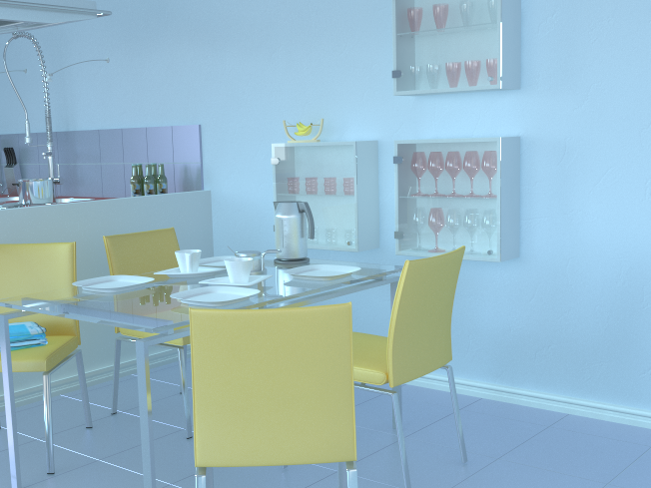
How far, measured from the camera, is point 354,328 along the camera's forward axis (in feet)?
12.8

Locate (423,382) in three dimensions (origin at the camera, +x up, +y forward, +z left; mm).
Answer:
(-576, 3685, -406)

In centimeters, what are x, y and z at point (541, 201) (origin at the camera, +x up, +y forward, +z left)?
(16, 330, -79)

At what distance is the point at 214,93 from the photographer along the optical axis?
4.25 metres

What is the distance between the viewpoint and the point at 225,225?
170 inches

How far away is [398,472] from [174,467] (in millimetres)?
722

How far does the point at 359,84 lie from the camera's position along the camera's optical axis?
3.73 m

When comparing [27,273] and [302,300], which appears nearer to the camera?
[302,300]

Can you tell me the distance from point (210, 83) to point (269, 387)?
2.63 m

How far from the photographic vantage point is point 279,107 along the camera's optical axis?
158 inches

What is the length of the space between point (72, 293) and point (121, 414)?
86 centimetres

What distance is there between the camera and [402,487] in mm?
2646

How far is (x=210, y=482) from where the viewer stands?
2348 millimetres

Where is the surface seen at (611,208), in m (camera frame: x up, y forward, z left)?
(0.12, 3.15, -0.99)

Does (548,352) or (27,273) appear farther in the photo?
(548,352)

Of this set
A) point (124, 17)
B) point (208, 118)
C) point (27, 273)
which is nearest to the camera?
point (27, 273)

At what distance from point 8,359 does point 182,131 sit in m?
2.03

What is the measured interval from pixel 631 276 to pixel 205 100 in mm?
2170

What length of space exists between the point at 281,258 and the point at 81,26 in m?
2.33

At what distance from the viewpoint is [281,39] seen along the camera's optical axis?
13.0ft

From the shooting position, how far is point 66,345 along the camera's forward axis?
297cm

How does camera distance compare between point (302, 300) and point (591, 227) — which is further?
point (591, 227)

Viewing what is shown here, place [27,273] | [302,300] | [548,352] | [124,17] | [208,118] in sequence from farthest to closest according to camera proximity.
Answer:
[124,17], [208,118], [548,352], [27,273], [302,300]
